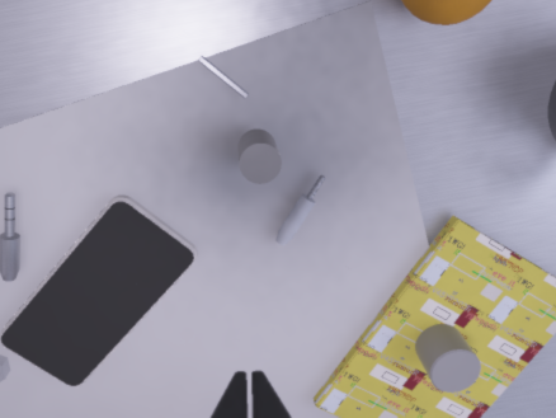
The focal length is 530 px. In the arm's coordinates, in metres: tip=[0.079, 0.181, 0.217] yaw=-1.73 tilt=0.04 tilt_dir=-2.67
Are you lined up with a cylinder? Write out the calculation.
Cylinder: pixel (259, 156)
Where the gripper would land: (234, 157)
Gap right in the picture: about 0.015 m
Gap up in the picture: about 0.010 m
Picture right, in the arm's axes = (cos(yaw), sin(yaw)) = (cos(-1.73), sin(-1.73)) = (-0.159, -0.987)
Picture up, in the arm's axes = (-sin(yaw), cos(yaw)) = (0.987, -0.159)
Move = gap right * picture right + gap up * picture up = 0.015 * (-0.159, -0.987) + 0.010 * (0.987, -0.159) = (0.007, -0.016) m
New position = tip + move = (0.079, 0.181) + (0.007, -0.016) = (0.086, 0.165) m
Distance to move = sqrt(0.007^2 + (-0.016)^2) = 0.017 m
Lined up (within 0.02 m)? 0.017 < 0.02, so yes
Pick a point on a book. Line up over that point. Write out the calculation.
Book: pixel (463, 299)
Where the gripper would land: (234, 157)
Gap right in the picture: about 0.162 m
Gap up in the picture: about -0.108 m
Picture right, in the arm's axes = (cos(yaw), sin(yaw)) = (cos(-1.73), sin(-1.73)) = (-0.159, -0.987)
Picture up, in the arm's axes = (-sin(yaw), cos(yaw)) = (0.987, -0.159)
Move = gap right * picture right + gap up * picture up = 0.162 * (-0.159, -0.987) + (-0.108) * (0.987, -0.159) = (-0.132, -0.143) m
New position = tip + move = (0.079, 0.181) + (-0.132, -0.143) = (-0.053, 0.038) m
Distance to move = sqrt((-0.132)^2 + (-0.143)^2) = 0.195 m
Lined up before moving (within 0.02 m)? 0.195 >= 0.02, so no
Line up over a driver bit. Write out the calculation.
Driver bit: pixel (222, 76)
Where the gripper would land: (234, 157)
Gap right in the picture: about -0.005 m
Gap up in the picture: about 0.053 m
Picture right, in the arm's axes = (cos(yaw), sin(yaw)) = (cos(-1.73), sin(-1.73)) = (-0.159, -0.987)
Picture up, in the arm's axes = (-sin(yaw), cos(yaw)) = (0.987, -0.159)
Move = gap right * picture right + gap up * picture up = -0.005 * (-0.159, -0.987) + 0.053 * (0.987, -0.159) = (0.053, -0.003) m
New position = tip + move = (0.079, 0.181) + (0.053, -0.003) = (0.132, 0.178) m
Distance to move = sqrt(0.053^2 + (-0.003)^2) = 0.053 m
Lined up before moving (within 0.02 m)? 0.053 >= 0.02, so no
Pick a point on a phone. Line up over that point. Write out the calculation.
Phone: pixel (99, 291)
Where the gripper would land: (234, 157)
Gap right in the picture: about -0.095 m
Gap up in the picture: about -0.091 m
Picture right, in the arm's axes = (cos(yaw), sin(yaw)) = (cos(-1.73), sin(-1.73)) = (-0.159, -0.987)
Picture up, in the arm's axes = (-sin(yaw), cos(yaw)) = (0.987, -0.159)
Move = gap right * picture right + gap up * picture up = -0.095 * (-0.159, -0.987) + (-0.091) * (0.987, -0.159) = (-0.075, 0.108) m
New position = tip + move = (0.079, 0.181) + (-0.075, 0.108) = (0.004, 0.289) m
Distance to move = sqrt((-0.075)^2 + 0.108^2) = 0.131 m
Lined up before moving (within 0.02 m)? 0.131 >= 0.02, so no
